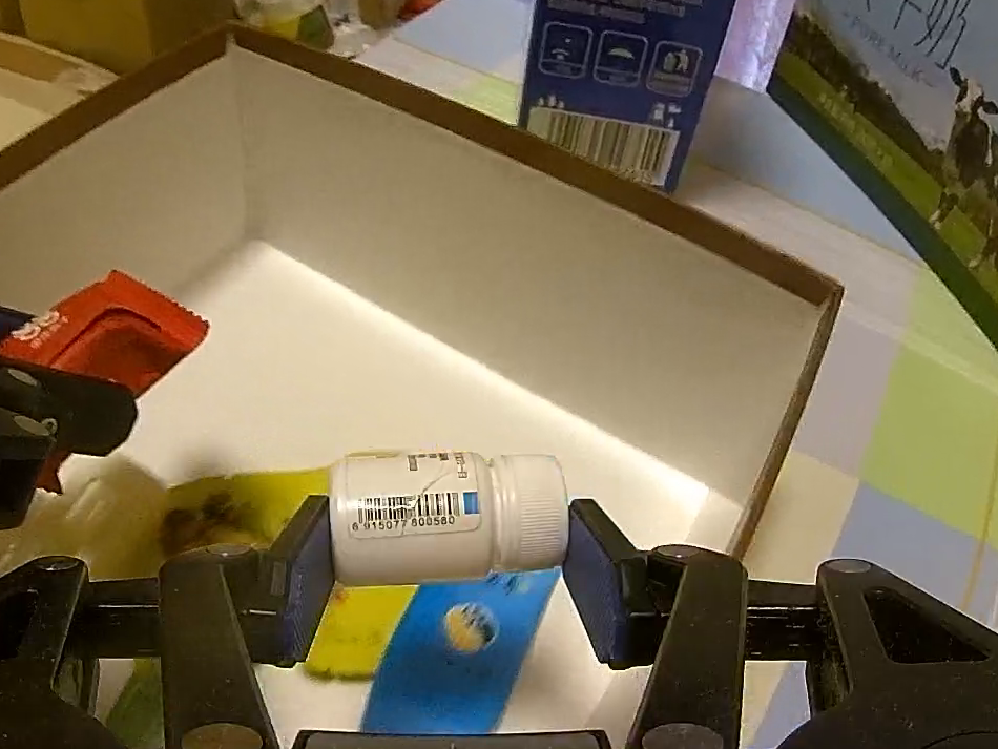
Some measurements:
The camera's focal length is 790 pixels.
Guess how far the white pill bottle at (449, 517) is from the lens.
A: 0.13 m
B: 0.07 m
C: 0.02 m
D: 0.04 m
A: 0.13 m
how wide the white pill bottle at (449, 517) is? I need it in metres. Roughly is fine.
0.02 m
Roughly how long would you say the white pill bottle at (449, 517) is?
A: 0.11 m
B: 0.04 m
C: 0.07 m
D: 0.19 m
B: 0.04 m
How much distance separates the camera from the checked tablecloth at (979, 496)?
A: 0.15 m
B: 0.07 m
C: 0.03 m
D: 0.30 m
D: 0.30 m
